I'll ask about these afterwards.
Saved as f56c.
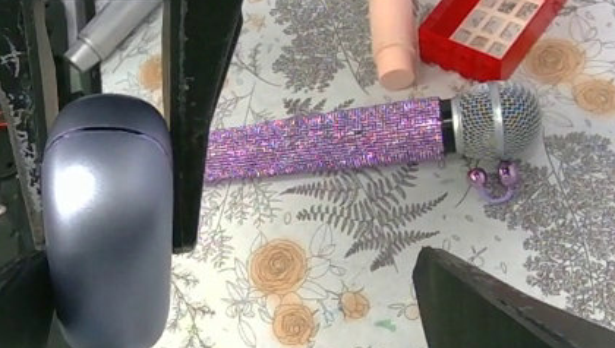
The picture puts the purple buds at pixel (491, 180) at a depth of 0.422 m.
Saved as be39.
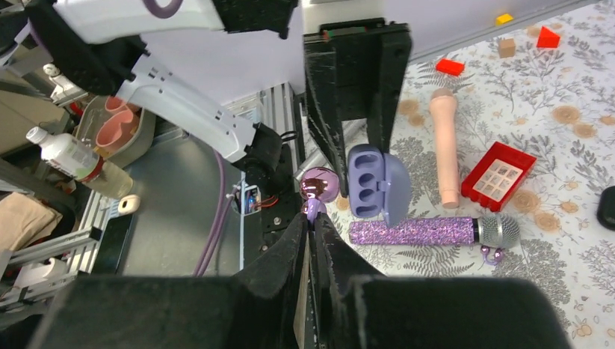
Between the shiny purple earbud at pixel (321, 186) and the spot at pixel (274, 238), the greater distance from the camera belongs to the spot at pixel (274, 238).
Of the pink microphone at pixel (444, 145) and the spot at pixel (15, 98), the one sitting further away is the spot at pixel (15, 98).
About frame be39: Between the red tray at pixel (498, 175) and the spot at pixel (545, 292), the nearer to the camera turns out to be the spot at pixel (545, 292).
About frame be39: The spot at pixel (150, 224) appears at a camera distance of 0.727 m.
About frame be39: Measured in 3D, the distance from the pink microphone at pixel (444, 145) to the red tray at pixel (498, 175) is 0.097 m.
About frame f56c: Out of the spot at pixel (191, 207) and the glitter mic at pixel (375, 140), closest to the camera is the spot at pixel (191, 207).
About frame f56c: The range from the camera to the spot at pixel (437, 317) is 0.139 m.
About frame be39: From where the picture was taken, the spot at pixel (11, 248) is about 1.107 m away.
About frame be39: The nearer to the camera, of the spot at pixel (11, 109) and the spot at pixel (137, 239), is the spot at pixel (137, 239).
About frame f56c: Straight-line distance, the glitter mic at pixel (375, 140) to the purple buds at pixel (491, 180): 0.079 m.
